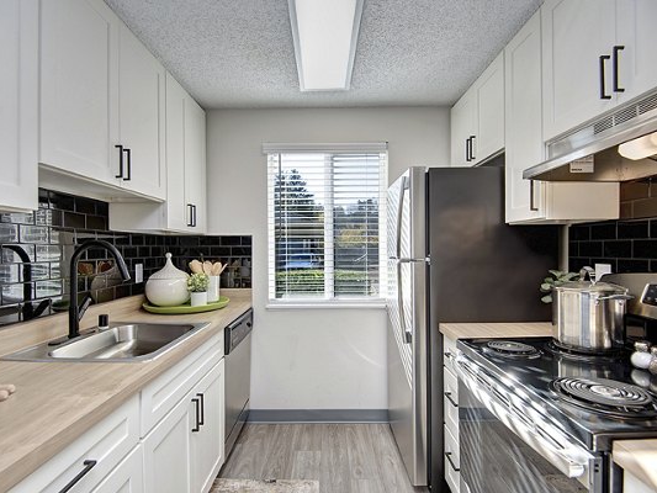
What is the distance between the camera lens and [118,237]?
2343 millimetres

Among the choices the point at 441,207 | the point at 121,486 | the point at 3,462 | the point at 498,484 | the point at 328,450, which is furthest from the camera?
the point at 328,450

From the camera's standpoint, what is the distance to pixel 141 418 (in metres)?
1.24

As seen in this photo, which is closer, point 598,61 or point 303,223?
point 598,61

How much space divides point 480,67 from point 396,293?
143 cm

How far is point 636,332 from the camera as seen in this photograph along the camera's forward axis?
161cm

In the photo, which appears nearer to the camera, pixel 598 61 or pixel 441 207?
pixel 598 61

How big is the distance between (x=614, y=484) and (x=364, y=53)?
80.6 inches

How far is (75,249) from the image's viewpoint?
1808mm

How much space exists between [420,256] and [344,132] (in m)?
1.35

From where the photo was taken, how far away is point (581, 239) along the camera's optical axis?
6.54 ft

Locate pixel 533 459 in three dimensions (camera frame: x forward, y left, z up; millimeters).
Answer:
(1133, -586, -610)

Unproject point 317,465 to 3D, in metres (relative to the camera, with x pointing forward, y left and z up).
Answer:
(2.36, 0.07, -1.32)

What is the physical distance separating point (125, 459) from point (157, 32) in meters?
1.84

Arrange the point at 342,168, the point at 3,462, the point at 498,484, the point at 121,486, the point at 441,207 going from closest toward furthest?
the point at 3,462, the point at 121,486, the point at 498,484, the point at 441,207, the point at 342,168

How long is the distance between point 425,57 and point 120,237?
6.76 feet

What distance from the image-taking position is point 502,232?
206cm

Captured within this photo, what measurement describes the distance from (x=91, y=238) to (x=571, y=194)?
7.55ft

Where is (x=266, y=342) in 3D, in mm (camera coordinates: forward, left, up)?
(2981, 470, -727)

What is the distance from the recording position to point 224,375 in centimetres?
220

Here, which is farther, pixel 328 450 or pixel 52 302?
pixel 328 450

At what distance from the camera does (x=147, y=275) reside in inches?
105

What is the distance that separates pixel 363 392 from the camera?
296 cm
